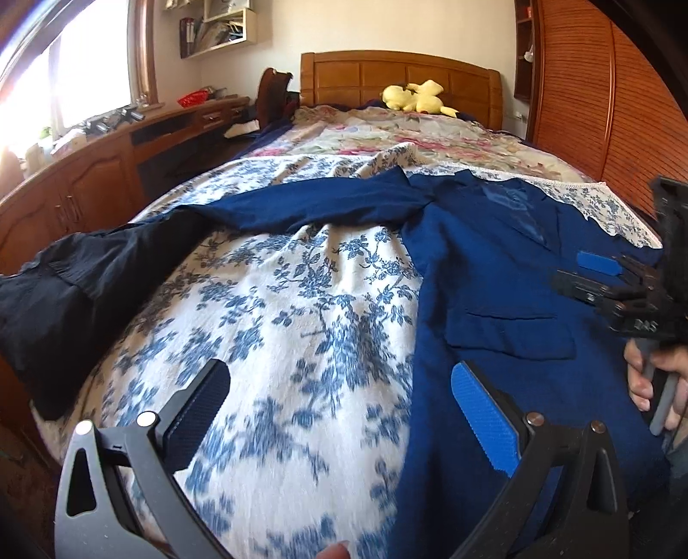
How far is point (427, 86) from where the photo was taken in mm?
1274

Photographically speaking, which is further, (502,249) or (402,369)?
(502,249)

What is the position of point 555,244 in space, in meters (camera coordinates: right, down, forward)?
(0.347, -0.068, 0.320)

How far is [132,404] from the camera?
0.139 meters

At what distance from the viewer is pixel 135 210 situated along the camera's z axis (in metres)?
0.778

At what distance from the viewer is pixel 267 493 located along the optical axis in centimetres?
10.2

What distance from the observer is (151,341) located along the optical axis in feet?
0.613

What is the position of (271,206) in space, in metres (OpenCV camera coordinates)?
(-0.104, -0.118, 0.371)

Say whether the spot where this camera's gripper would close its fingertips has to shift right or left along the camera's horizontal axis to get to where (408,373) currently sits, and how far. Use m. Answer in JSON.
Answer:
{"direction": "right", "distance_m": 0.047}

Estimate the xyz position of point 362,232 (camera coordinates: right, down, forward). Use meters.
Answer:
(0.026, -0.069, 0.337)

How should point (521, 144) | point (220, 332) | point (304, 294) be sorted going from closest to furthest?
point (220, 332) < point (304, 294) < point (521, 144)

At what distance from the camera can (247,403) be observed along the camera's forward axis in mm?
150

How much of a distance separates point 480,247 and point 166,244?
37.0cm

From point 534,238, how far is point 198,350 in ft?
1.520

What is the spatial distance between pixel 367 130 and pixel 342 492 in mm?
1239

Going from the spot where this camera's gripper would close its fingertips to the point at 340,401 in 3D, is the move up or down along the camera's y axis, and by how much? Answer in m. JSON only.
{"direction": "down", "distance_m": 0.036}

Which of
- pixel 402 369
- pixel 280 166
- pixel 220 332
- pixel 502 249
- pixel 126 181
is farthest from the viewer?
pixel 126 181

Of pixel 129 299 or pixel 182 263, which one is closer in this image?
pixel 129 299

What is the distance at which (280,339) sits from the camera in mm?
198

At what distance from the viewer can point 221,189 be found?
0.484 meters

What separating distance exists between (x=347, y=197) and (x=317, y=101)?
1607mm

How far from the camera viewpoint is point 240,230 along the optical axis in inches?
13.19

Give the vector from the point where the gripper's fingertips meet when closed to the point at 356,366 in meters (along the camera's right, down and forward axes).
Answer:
(0.010, 0.020, 0.044)

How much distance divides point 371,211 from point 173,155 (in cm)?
131.8

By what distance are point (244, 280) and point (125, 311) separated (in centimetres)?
13.7

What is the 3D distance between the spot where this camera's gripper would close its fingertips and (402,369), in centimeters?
7.0
